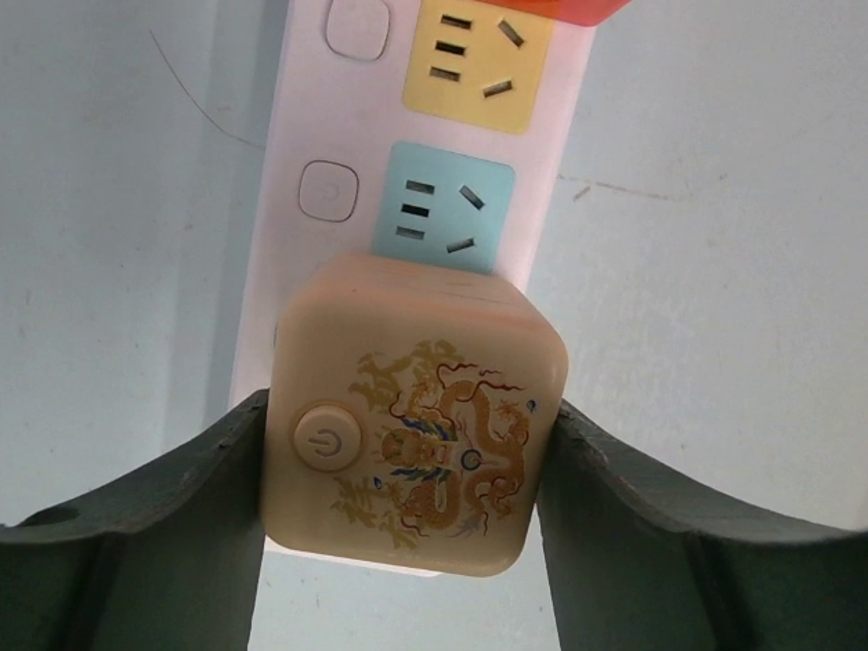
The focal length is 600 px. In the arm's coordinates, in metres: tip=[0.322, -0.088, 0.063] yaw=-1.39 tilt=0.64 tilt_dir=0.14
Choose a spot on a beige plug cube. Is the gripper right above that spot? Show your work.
Beige plug cube: at (419, 347)
Going straight down, the gripper lands at: (408, 408)
Error right in the image ≈ 0.002 m
Error up in the image ≈ 0.025 m
Image right, in the arm's axes = (cos(yaw), sin(yaw)) = (cos(-1.39), sin(-1.39)) = (0.180, -0.984)
Image up, in the arm's axes = (-sin(yaw), cos(yaw)) = (0.984, 0.180)
Move = error right × image right + error up × image up = 0.002 × (0.180, -0.984) + 0.025 × (0.984, 0.180) = (0.025, 0.003) m
Target = tip + move = (0.322, -0.088) + (0.025, 0.003) = (0.347, -0.085) m
Distance to move = √(0.025² + 0.003²) = 0.025 m
Lined up (within 0.02 m)? 0.025 ≥ 0.02, so no
